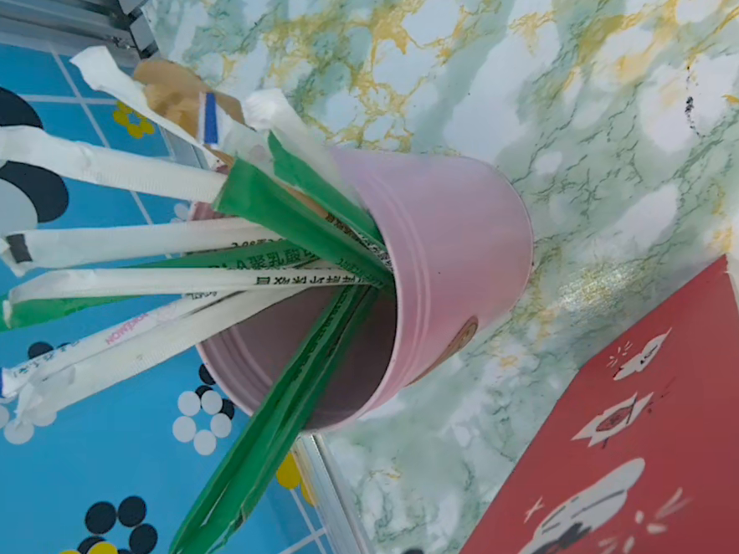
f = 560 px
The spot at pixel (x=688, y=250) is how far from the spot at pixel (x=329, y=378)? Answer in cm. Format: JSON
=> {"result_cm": 20.1}
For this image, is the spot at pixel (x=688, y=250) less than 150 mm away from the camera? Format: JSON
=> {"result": false}
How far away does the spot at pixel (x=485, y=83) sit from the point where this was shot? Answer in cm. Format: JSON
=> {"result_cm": 33.4}
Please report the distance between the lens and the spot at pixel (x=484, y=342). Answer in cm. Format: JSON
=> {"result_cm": 36.0}
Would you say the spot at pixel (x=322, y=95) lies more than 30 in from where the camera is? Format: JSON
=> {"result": false}
